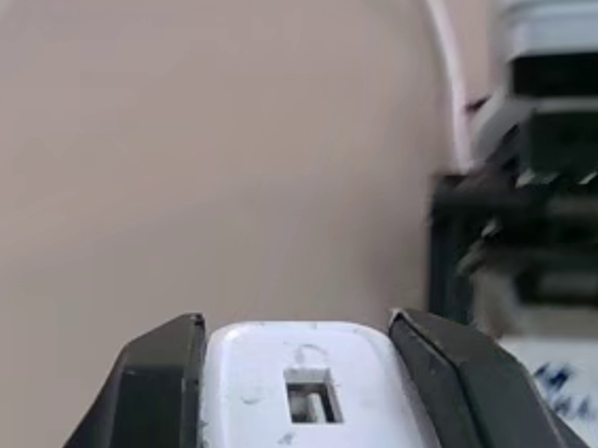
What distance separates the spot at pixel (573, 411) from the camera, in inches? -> 8.3
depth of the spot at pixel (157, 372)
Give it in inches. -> 3.1
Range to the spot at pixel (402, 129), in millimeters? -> 395
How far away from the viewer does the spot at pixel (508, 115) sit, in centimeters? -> 25.3
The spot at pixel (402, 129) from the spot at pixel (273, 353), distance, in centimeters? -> 31.5
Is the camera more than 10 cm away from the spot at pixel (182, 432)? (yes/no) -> no
